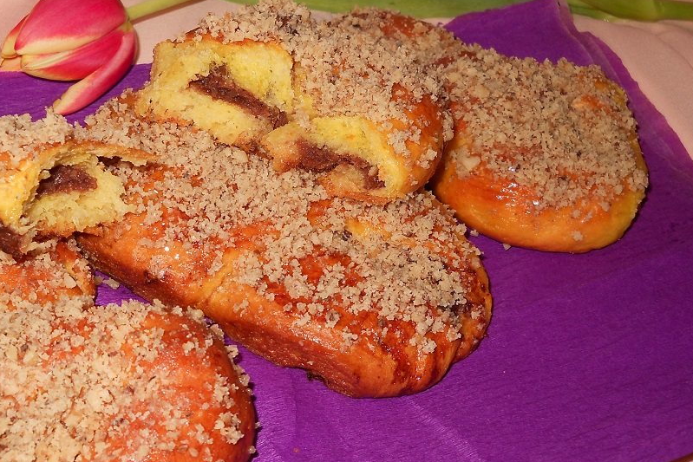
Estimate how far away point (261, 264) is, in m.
0.350
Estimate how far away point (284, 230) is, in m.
0.350
